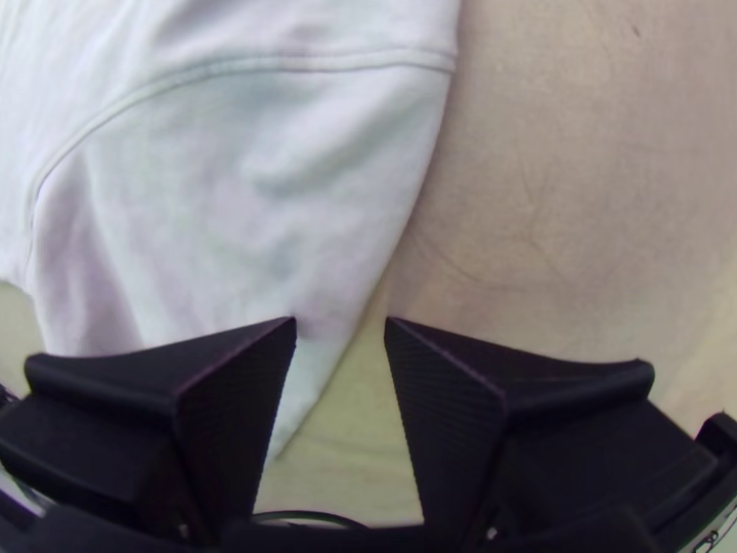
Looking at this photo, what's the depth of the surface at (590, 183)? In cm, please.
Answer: Around 8.9 centimetres.
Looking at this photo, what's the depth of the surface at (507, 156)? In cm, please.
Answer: Around 8.9 centimetres.
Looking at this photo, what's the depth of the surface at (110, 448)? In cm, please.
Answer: Around 3.3 centimetres.
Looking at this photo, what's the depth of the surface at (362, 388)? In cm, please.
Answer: Around 13.1 centimetres.
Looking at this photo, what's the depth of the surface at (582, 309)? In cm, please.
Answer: Around 10.8 centimetres.
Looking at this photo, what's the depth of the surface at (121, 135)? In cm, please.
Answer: Around 9.4 centimetres.
